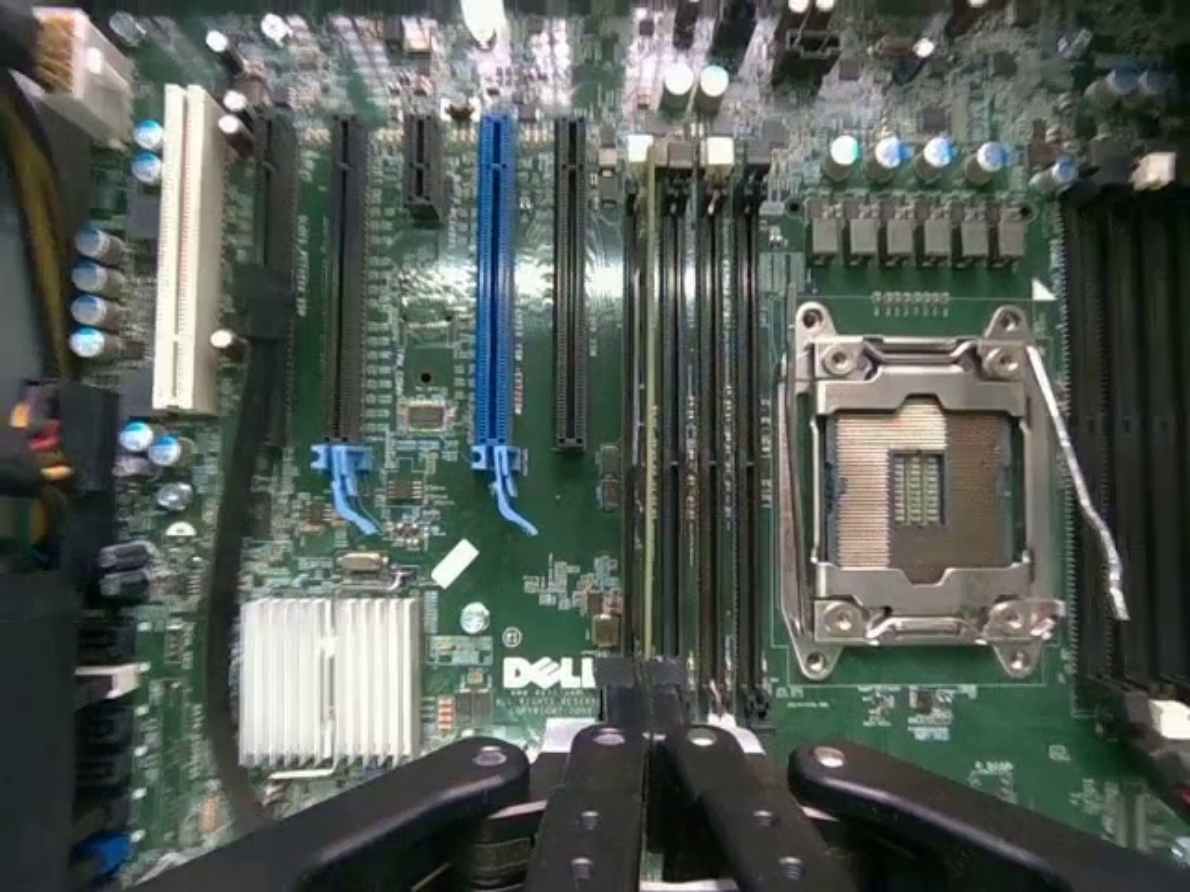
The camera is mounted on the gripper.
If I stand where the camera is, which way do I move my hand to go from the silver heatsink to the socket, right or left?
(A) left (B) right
B

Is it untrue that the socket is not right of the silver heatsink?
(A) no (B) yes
B

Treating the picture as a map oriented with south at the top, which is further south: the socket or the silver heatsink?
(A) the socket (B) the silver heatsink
A

